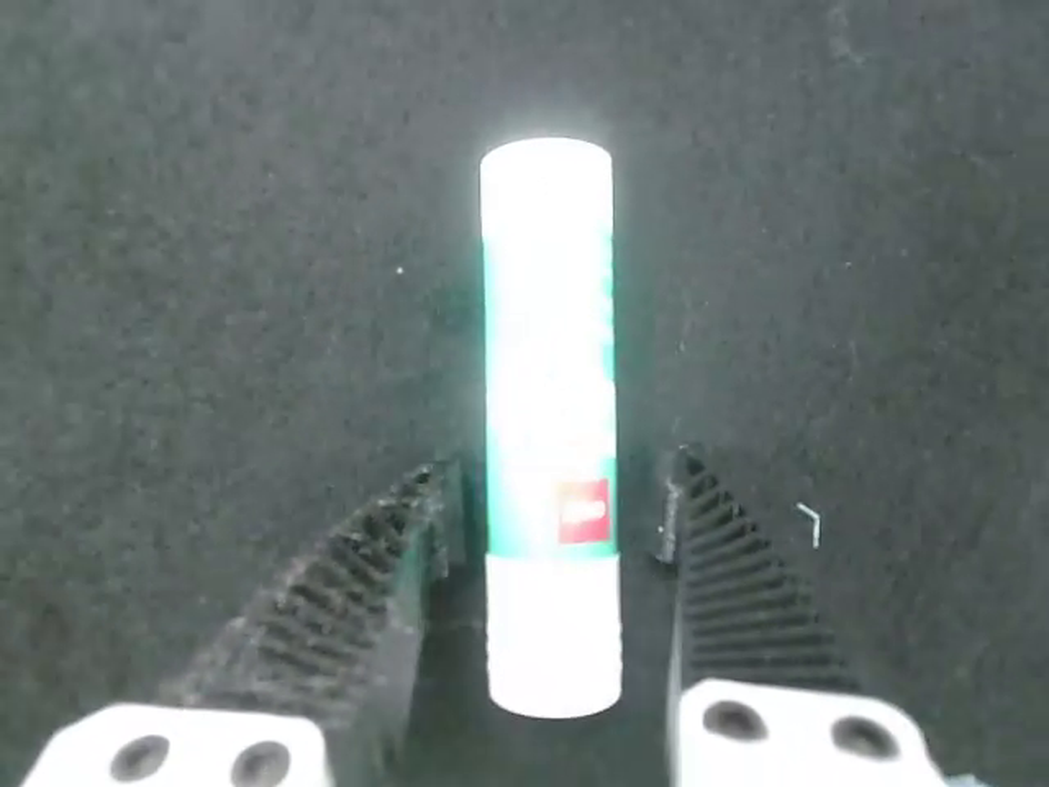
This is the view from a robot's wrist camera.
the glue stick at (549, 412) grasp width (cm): 2.1
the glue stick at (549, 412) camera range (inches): 4.5
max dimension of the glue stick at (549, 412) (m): 0.087
